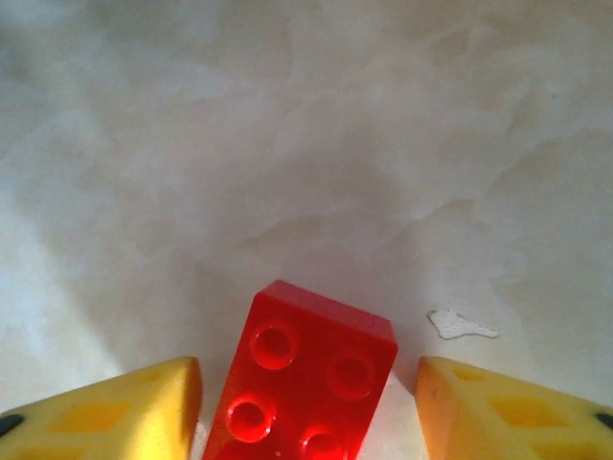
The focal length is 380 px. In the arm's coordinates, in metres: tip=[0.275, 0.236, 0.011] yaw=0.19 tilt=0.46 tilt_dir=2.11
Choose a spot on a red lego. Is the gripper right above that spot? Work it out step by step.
Red lego: pixel (313, 358)
Going straight down, the gripper lands at: (309, 376)
Offset right in the image ~ 0.004 m
Offset up in the image ~ 0.009 m
Image right, in the arm's axes = (cos(yaw), sin(yaw)) = (cos(0.19), sin(0.19)) = (0.982, 0.189)
Image up, in the arm's axes = (-sin(yaw), cos(yaw)) = (-0.189, 0.982)
Move = offset right * image right + offset up * image up = 0.004 * (0.982, 0.189) + 0.009 * (-0.189, 0.982) = (0.002, 0.010) m
Target = tip + move = (0.275, 0.236) + (0.002, 0.010) = (0.277, 0.246) m
Length of the move = sqrt(0.002**2 + 0.010**2) = 0.010 m
Lined up (within 0.02 m)? 0.010 < 0.02, so yes
